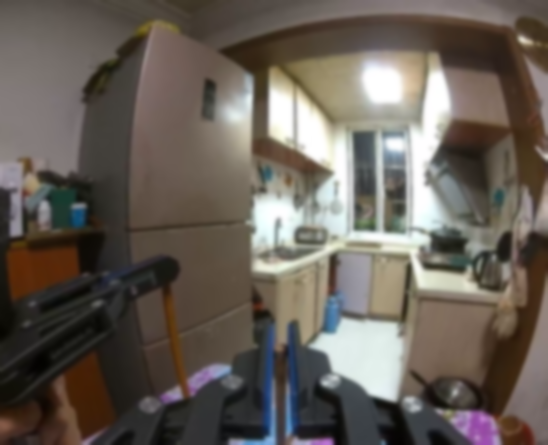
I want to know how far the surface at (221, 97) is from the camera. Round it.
95 cm.
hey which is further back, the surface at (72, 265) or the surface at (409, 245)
The surface at (409, 245).
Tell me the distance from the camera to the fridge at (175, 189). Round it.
80 cm.
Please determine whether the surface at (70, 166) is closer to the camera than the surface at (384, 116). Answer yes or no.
Yes.
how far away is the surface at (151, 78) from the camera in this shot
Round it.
68 cm.
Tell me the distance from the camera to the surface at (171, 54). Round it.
73 cm.
